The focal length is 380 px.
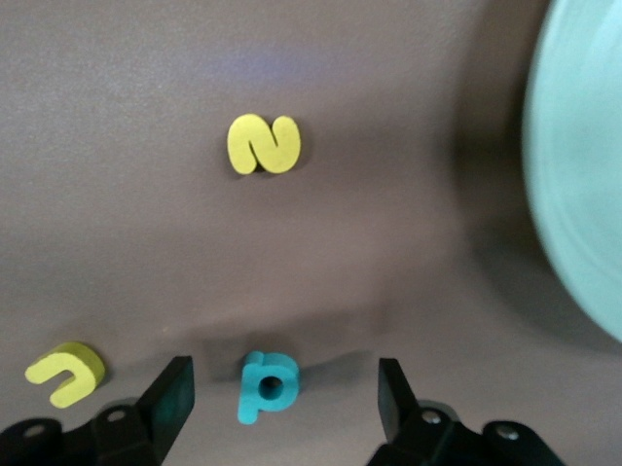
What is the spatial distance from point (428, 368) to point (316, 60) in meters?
0.13

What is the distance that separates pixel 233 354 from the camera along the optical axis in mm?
160

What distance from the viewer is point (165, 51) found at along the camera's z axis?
12.7 cm

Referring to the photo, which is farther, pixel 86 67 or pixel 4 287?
pixel 4 287

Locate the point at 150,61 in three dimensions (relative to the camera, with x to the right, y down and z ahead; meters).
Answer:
(-0.055, -0.058, 0.128)

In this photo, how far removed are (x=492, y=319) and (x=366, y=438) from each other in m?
0.08

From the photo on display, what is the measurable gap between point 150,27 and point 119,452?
0.416ft

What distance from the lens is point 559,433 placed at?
176 millimetres

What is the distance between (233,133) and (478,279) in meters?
0.11

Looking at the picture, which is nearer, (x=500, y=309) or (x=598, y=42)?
(x=598, y=42)

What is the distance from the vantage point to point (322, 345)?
16.0 centimetres

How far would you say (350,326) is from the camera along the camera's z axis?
15.7cm

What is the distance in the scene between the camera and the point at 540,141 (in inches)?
4.47

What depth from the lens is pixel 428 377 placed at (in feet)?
0.54

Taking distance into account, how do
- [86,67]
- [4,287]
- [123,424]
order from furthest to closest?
[4,287] → [86,67] → [123,424]

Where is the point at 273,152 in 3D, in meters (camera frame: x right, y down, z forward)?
(-0.013, -0.028, 0.129)

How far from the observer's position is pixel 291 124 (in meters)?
0.13

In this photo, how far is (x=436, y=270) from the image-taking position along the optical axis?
151 mm

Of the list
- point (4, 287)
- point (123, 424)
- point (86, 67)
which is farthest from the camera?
point (4, 287)

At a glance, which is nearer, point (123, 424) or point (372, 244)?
point (123, 424)

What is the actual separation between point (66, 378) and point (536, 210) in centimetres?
19.5

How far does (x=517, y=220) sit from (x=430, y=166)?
0.04m

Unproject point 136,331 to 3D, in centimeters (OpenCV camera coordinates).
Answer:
(-7.2, 4.1, 15.6)
